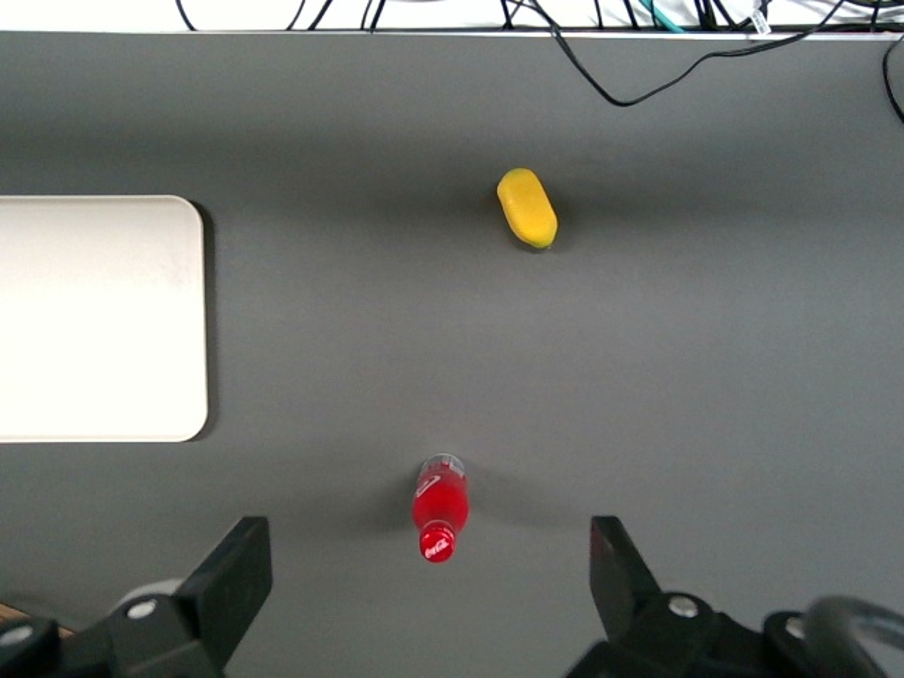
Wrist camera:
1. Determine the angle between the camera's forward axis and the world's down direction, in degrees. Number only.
2
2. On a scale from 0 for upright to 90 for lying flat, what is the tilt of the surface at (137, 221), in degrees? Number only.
89
